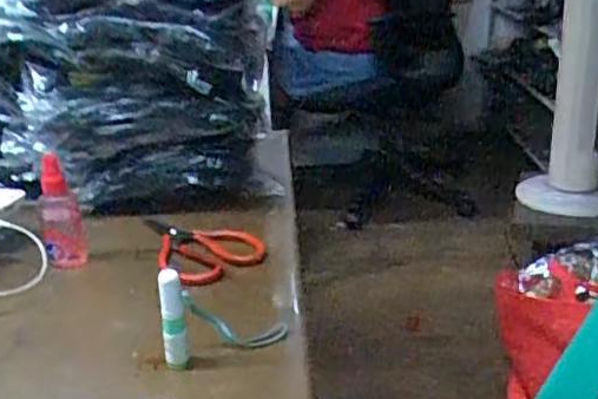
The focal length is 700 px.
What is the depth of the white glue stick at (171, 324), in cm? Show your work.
Endpoints: (168, 268), (178, 369)
Physical size ≈ 7.9 cm
Apparent size = √((178 - 168)² + (369 - 268)²) = 101 px
Depth = focal length × physical size / apparent size = 700 × 7.9 / 101 = 54.8 cm
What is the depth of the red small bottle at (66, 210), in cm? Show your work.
Endpoints: (47, 152), (71, 267)
Physical size ≈ 12.0 cm
Apparent size = √((71 - 47)² + (267 - 152)²) = 117 px
Depth = focal length × physical size / apparent size = 700 × 12.0 / 117 = 71.8 cm
